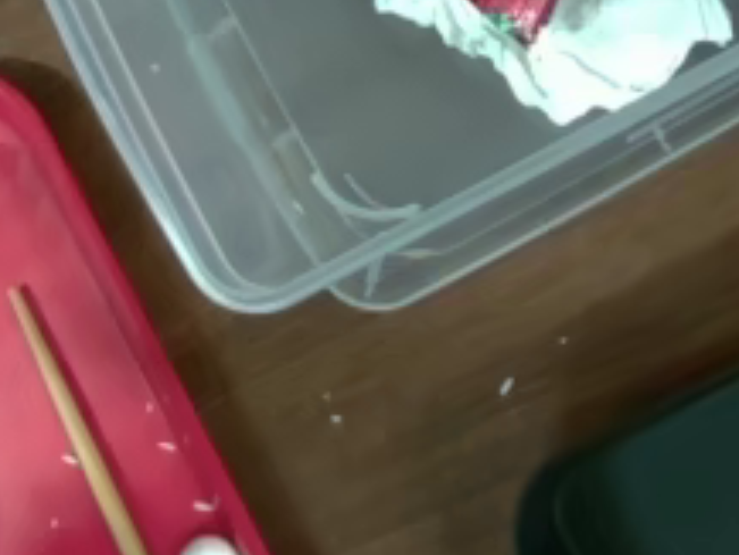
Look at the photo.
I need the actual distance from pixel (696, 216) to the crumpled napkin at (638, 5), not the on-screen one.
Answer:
2.9 inches.
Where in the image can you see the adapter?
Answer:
The camera can't see the adapter from here.
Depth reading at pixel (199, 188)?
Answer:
11.7 inches.
